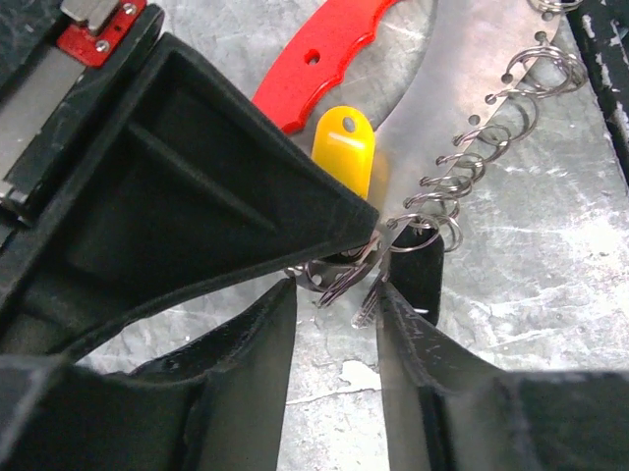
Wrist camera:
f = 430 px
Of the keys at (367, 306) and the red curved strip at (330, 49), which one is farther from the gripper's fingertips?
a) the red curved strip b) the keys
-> a)
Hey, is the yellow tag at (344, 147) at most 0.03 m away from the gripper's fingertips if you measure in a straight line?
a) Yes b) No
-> b)
